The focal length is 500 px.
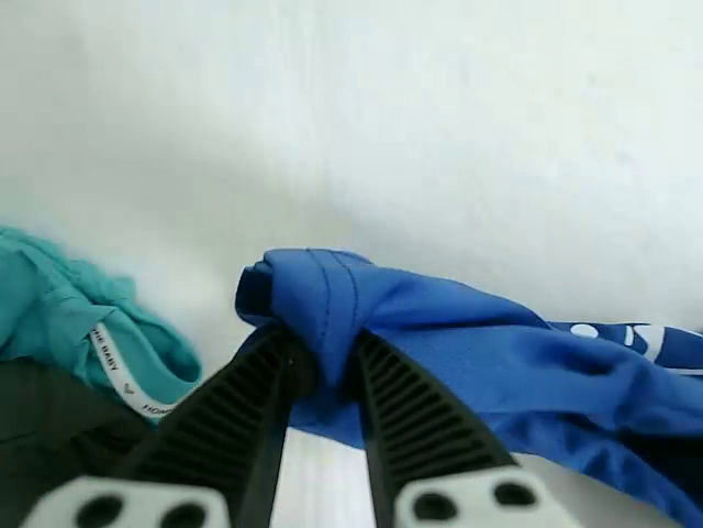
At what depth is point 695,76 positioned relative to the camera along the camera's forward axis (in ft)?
0.657

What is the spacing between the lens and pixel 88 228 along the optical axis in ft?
0.751

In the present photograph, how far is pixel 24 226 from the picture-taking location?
0.756 ft

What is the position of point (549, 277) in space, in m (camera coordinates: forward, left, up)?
(0.221, -0.092, -0.009)

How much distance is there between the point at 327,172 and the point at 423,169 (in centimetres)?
4.1

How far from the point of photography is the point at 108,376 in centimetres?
22.2

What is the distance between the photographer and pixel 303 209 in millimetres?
222

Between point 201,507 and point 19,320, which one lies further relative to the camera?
point 19,320

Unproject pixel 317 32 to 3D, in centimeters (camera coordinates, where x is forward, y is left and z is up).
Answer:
(20.8, 1.0, 9.3)

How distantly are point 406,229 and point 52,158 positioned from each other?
0.162 m

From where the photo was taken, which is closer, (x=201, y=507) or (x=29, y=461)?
(x=201, y=507)

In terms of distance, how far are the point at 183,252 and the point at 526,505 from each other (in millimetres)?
188

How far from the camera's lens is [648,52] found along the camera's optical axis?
0.657 ft

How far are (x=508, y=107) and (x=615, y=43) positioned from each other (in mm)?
48

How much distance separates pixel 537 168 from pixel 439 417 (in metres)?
0.152

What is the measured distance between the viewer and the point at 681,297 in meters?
0.214

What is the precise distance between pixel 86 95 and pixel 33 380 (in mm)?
126

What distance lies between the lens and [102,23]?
0.213 m

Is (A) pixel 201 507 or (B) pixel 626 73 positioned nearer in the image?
(A) pixel 201 507

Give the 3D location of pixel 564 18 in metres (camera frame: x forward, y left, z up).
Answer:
(0.200, -0.089, 0.096)

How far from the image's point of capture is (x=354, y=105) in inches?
8.36
